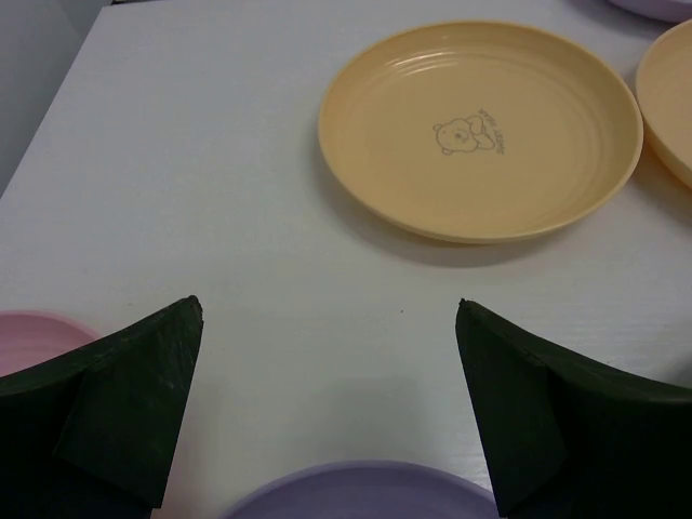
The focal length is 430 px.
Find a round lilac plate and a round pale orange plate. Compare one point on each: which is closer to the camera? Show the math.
Round lilac plate: pixel (368, 492), depth ≈ 17.4 cm
Round pale orange plate: pixel (481, 130), depth ≈ 28.9 cm
Comparison: 17.4 < 28.9
Closer to the camera: round lilac plate
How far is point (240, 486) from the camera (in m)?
0.19
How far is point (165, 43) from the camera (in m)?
0.39
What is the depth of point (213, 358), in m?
0.23
